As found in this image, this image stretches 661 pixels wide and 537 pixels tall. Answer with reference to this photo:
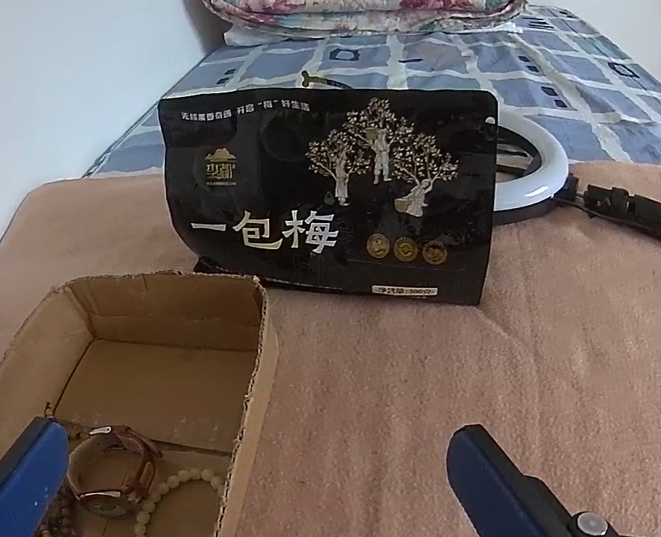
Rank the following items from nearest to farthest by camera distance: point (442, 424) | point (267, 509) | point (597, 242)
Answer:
point (267, 509)
point (442, 424)
point (597, 242)

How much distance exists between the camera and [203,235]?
0.338 metres

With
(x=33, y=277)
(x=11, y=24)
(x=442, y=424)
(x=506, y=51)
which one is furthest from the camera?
(x=506, y=51)

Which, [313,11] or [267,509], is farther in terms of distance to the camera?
[313,11]

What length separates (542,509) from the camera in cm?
7.4

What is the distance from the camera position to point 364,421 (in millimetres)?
267

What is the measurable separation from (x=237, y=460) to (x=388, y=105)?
0.216m

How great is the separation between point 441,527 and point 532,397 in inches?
3.99

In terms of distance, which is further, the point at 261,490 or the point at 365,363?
the point at 365,363

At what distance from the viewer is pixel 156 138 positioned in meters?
0.644

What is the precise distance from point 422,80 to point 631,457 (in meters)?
0.628

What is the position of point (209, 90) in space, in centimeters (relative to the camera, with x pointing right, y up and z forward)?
(-21.3, 33.2, 78.4)

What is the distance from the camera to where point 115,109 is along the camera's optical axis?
2.236 ft

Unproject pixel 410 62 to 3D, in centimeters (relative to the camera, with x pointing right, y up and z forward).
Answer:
(15.6, 37.0, 76.6)

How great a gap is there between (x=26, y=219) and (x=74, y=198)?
69mm

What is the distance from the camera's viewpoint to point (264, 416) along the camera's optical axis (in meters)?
0.275

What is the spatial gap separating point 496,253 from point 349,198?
0.463 feet

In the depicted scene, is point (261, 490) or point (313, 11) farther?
point (313, 11)

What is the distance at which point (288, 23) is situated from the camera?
0.921 metres

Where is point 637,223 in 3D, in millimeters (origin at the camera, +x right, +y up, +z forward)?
(292, 44, 360)

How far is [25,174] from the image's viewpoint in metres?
0.497

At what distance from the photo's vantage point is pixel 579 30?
951mm

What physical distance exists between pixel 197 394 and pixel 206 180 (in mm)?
153
